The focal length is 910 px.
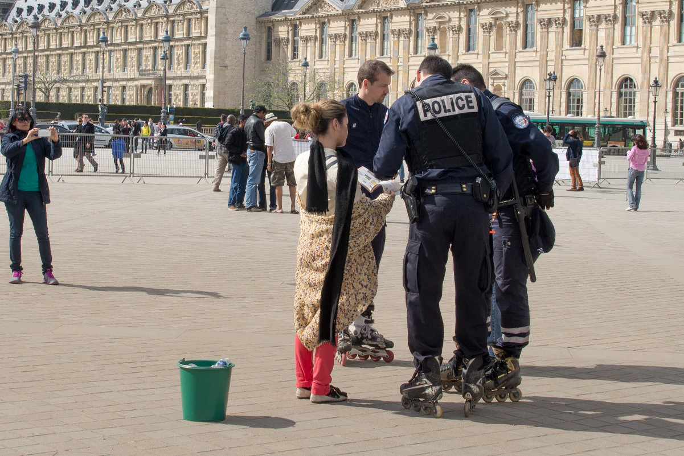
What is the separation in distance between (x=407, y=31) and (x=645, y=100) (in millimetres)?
21650

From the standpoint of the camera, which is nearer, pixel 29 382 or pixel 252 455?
pixel 252 455

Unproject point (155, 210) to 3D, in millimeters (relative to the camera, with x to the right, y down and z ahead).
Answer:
(-3314, -303, 16172)

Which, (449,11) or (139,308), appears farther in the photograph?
(449,11)

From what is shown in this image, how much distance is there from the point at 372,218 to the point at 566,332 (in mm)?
2730

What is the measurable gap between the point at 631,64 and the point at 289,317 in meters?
56.9

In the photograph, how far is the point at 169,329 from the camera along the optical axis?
6.60 meters

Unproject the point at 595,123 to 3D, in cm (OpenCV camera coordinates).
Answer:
(1586, -652, 5703)

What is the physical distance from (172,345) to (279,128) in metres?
9.33

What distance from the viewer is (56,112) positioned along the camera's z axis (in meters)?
73.3

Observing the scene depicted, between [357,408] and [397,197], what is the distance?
64.2 ft

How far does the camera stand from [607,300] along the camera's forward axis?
8312 mm

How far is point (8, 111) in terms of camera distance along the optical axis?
226 ft

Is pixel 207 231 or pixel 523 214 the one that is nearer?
pixel 523 214

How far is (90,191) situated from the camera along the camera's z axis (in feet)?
67.2

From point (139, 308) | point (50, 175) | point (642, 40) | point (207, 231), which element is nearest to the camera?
point (139, 308)

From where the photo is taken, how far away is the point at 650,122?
5781 centimetres

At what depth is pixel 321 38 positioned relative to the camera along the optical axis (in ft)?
262

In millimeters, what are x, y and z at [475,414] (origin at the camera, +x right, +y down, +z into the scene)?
(698, 976, 4777)

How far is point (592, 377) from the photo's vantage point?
5543 millimetres

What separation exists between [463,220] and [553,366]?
5.60ft

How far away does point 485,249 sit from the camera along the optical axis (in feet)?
15.5

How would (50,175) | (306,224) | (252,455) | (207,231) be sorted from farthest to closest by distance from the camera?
(50,175) > (207,231) > (306,224) > (252,455)
